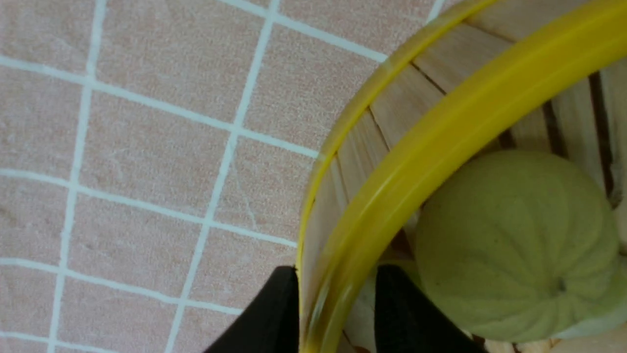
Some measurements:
point (299,35) vs the green bun at (514,245) nearer: the green bun at (514,245)
point (237,327) vs point (79,248) nearer: point (237,327)
point (432,289) vs point (56,149) nearer: point (432,289)
